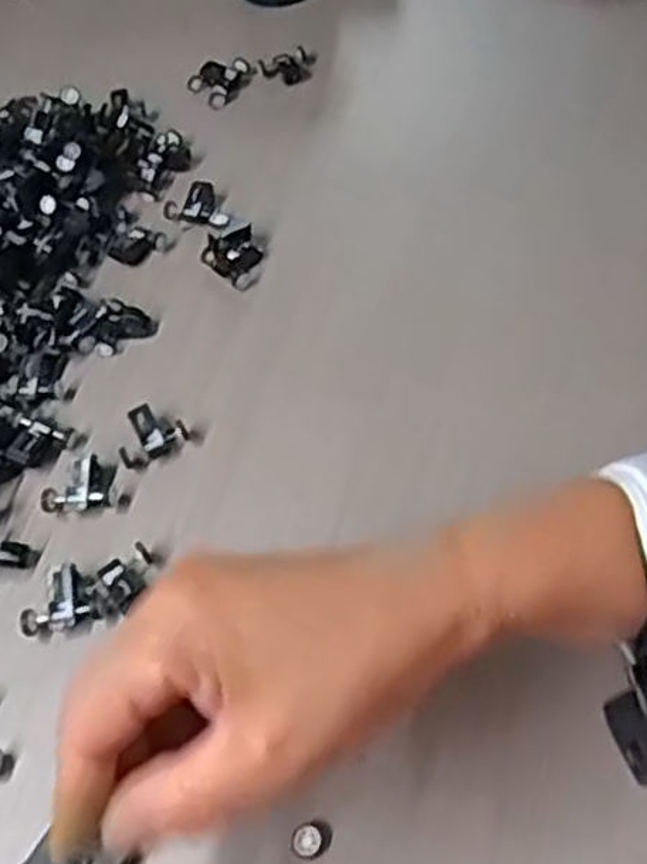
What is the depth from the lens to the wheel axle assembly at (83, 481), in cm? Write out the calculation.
Opposite edges: (40, 496), (128, 496)
True size parallel to the image plane ≈ 4.0 cm
Size in pixels = 128 - 40 = 88 px
Focal length ≈ 940 px
Distance from the camera = focal length * true size / size in pixels = 940 * 4.0 / 88 = 42.7 cm
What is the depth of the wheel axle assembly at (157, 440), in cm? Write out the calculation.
Opposite edges: (118, 453), (196, 437)
True size parallel to the image plane ≈ 3.7 cm
Size in pixels = sqrt((196 - 118)^2 + (453 - 437)^2) = 80 px
Distance from the camera = focal length * true size / size in pixels = 940 * 3.7 / 80 = 43.5 cm
